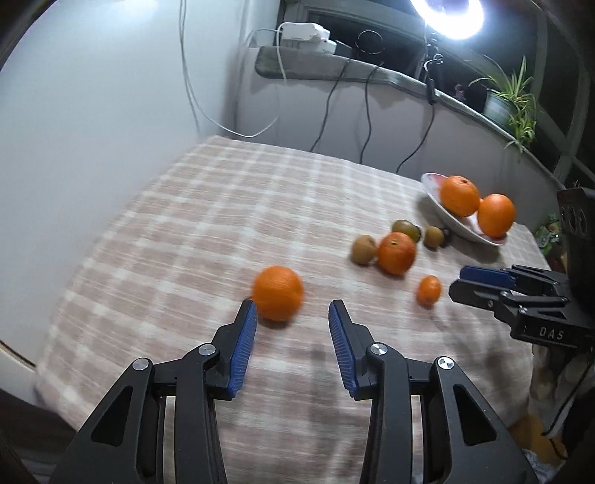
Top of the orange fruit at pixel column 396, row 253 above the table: 3.3 cm
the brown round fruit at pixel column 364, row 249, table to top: 2.0 cm
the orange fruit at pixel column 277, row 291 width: 3.4 cm
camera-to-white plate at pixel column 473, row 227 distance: 29.1 cm
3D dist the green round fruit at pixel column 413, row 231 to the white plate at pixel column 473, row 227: 19.1 cm
